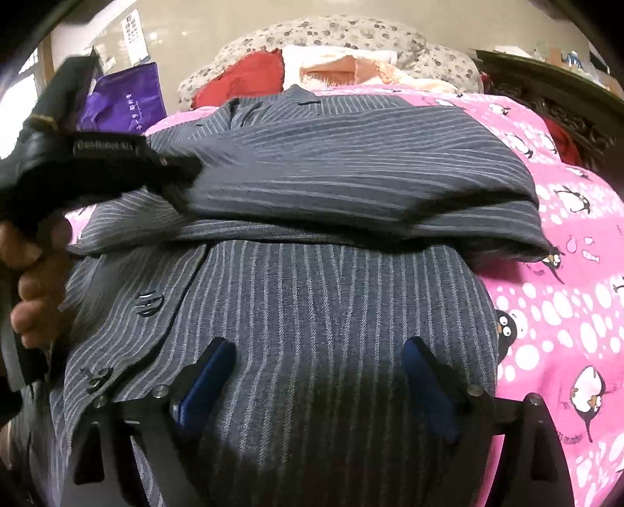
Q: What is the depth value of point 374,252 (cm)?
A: 14.4 cm
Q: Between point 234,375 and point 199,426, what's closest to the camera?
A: point 199,426
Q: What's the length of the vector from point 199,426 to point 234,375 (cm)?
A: 3.5 cm
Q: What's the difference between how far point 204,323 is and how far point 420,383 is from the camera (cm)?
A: 3.5 cm
